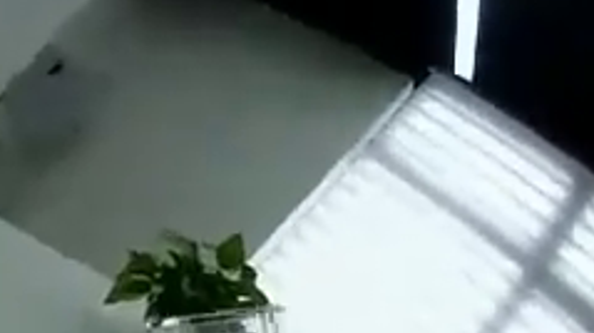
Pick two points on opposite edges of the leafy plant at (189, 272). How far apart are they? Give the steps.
Actual size ≈ 31.9 cm
Edges: (113, 286), (248, 263)
Size in the image = sqrt((248 - 113)^2 + (286 - 263)^2) = 137 px
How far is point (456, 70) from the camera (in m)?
2.43
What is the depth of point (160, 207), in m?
2.91
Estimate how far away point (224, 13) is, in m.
3.33
